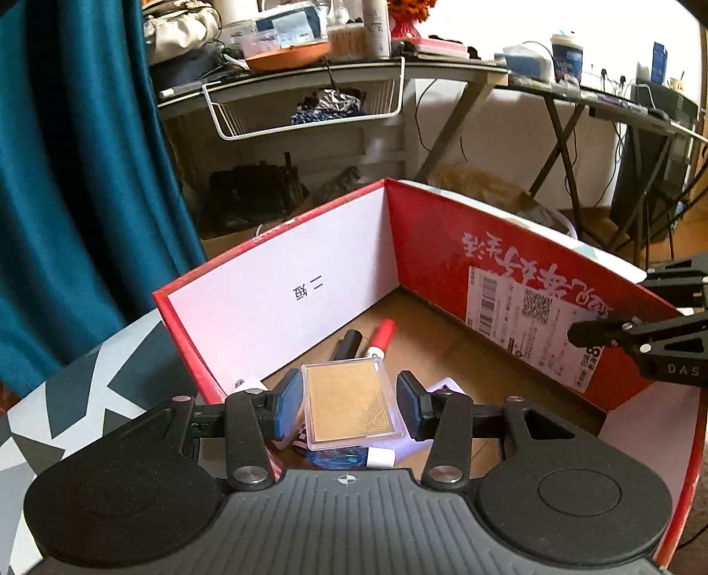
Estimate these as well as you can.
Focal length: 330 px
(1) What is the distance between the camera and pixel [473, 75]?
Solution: Close to 488 mm.
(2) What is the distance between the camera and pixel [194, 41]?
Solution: Close to 425 mm.
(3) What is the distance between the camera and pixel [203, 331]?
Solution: Close to 223 mm.
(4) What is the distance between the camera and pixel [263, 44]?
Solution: Close to 546 mm.
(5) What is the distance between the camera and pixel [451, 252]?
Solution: Close to 275 mm.
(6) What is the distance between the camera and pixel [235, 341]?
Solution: Close to 243 mm.
